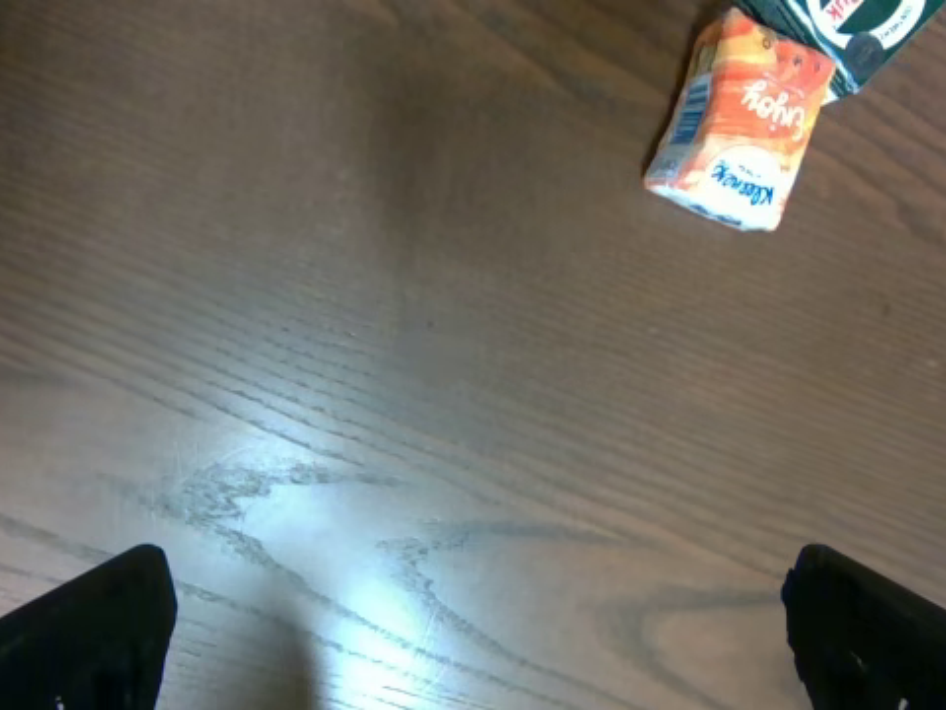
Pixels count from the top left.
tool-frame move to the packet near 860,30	15.6 cm to the right, 7.8 cm up, 21.5 cm forward
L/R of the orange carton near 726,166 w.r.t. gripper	right
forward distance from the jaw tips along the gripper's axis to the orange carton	18.8 cm
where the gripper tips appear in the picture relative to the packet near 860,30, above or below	below
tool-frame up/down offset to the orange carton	2.9 cm up
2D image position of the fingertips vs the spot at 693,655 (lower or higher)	higher
